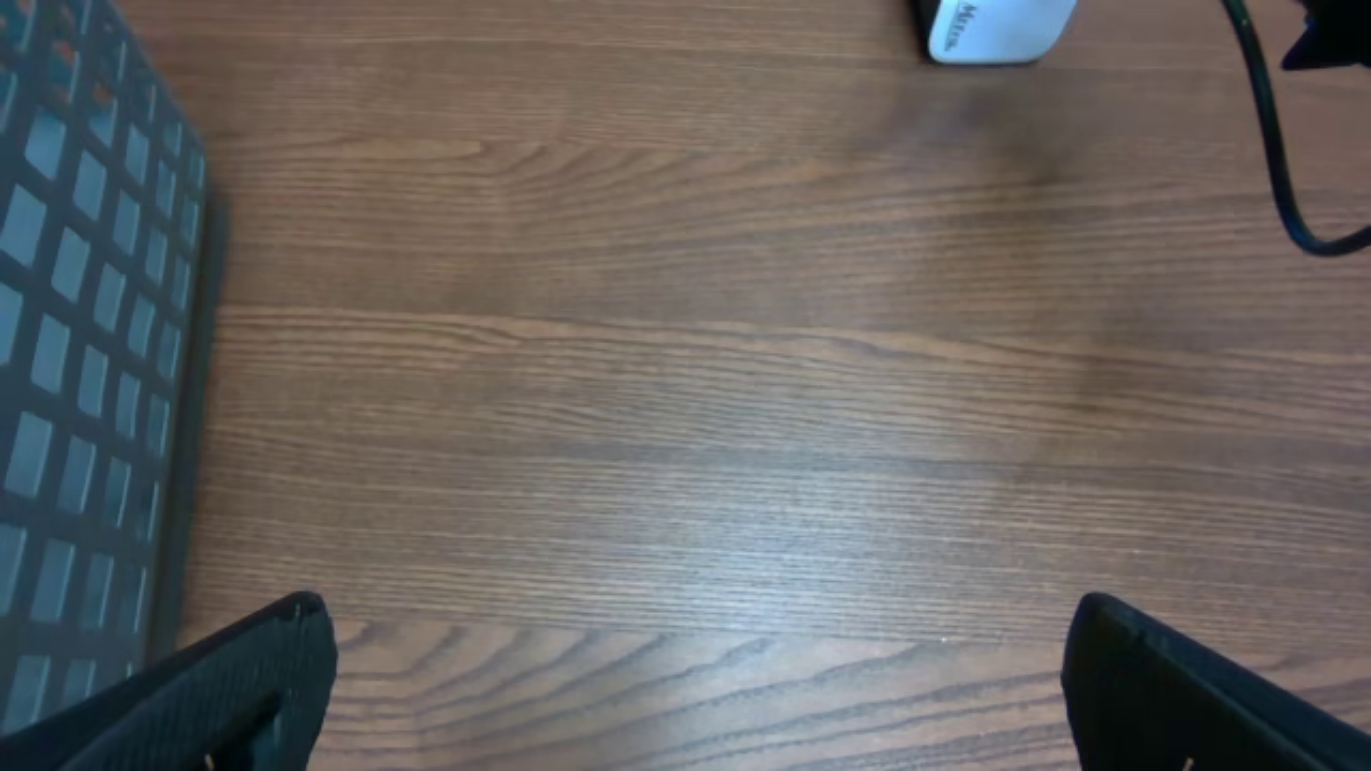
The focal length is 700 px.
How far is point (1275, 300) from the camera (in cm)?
40.7
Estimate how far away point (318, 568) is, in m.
0.327
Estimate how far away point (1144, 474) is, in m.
0.360
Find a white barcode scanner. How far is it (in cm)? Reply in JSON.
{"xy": [982, 31], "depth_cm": 45.1}
